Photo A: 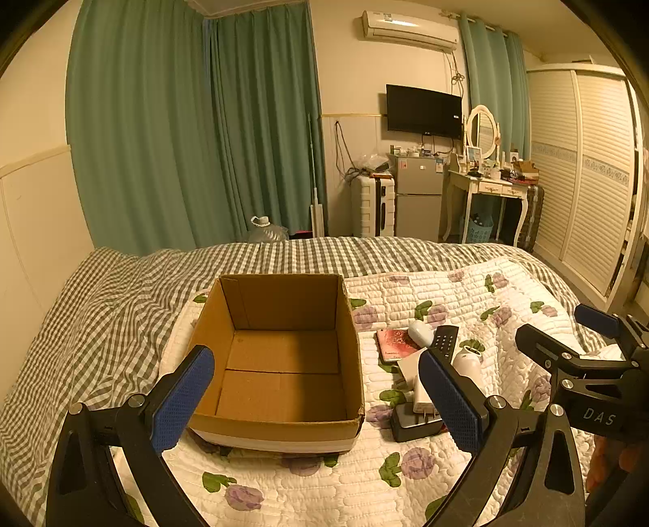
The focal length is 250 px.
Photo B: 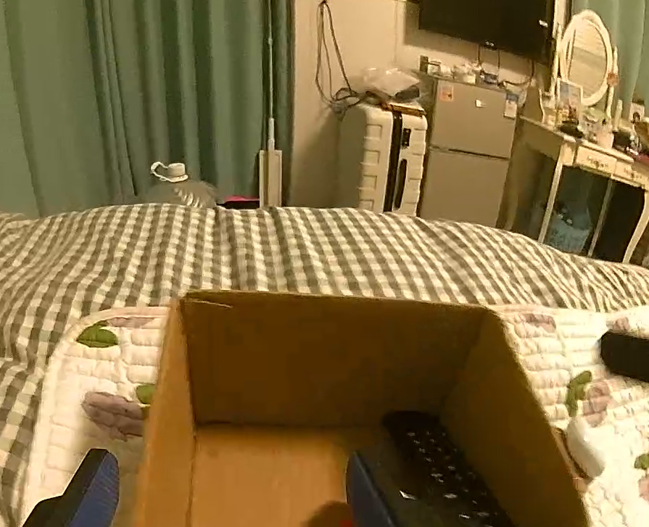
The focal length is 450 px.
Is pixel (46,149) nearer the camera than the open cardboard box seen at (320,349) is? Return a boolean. False
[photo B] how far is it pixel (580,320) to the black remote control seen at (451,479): 0.27 m.
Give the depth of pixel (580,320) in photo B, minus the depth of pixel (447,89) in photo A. -1.13 m.
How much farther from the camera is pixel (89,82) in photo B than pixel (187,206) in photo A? 0.29 m.
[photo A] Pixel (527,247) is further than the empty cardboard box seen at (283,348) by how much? 1.42 m.
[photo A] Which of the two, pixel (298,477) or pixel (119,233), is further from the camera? Pixel (119,233).
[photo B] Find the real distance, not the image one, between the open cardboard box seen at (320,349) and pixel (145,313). 0.15 m.
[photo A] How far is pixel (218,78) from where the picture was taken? 1.55 m.
